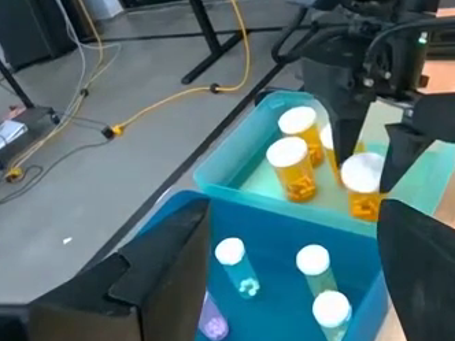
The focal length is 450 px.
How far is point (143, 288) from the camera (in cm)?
6.7
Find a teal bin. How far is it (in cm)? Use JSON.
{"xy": [236, 177], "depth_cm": 57.2}
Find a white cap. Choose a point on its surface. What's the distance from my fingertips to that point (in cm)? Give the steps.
Where the fingertips would meet: at (295, 227), depth ≈ 11.0 cm
White cap: at (329, 303), depth ≈ 33.3 cm
Forward = object depth - fingertip depth = 33.3 - 11.0 = 22.3 cm
Right of the fingertips ≈ 4.7 cm
Down from the fingertips ≈ 9.6 cm
Straight-line distance = √(forward² + right² + down²) = √(22.3² + 4.7² + 9.6²) = 24.7 cm
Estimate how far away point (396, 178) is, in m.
0.395
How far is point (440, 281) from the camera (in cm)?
7.8
